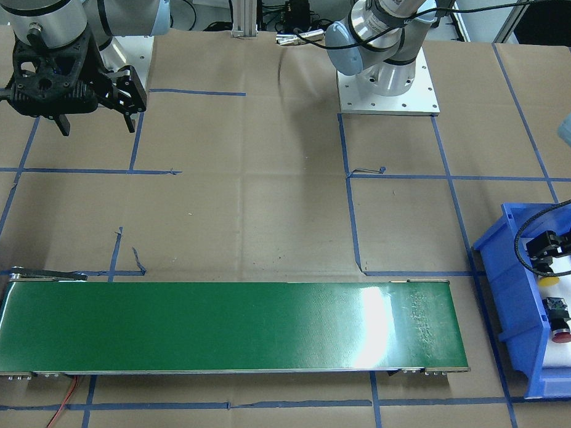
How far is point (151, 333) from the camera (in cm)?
72.1
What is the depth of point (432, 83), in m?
1.143
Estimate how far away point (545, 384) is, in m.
0.717
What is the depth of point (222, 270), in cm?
85.5
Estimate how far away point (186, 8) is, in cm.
230.0
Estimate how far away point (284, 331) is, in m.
0.736
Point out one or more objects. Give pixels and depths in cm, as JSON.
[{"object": "red black conveyor wire", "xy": [74, 379], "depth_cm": 73.3}]
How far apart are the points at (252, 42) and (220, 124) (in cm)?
29.3
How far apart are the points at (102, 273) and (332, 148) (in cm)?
57.8
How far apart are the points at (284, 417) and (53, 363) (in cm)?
38.9
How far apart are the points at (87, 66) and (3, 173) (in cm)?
59.9
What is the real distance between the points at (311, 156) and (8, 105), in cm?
66.8
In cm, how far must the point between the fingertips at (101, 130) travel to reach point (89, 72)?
13.7
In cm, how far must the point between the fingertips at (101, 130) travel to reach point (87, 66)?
14.5
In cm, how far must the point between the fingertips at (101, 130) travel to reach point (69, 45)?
17.6
